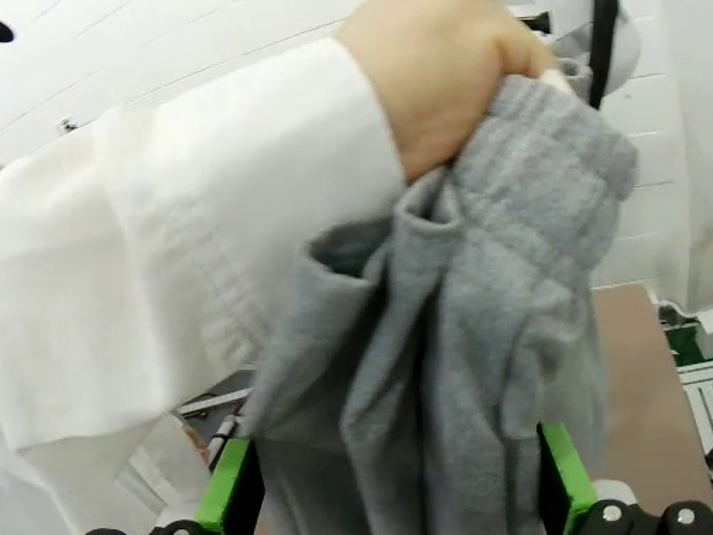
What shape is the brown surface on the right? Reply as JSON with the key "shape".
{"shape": "flat, roughly rectangular"}
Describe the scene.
A hand in a loose white sleeve holds up a grey piece of fabric with a gathered, elastic-looking band. Black and green gripper parts show at the bottom of the view. Behind are a white wall with horizontal lines and a brown flat surface.
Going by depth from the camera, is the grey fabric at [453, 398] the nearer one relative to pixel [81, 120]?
Yes
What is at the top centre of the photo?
A person's hand
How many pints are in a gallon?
There are eight pints in a gallon.
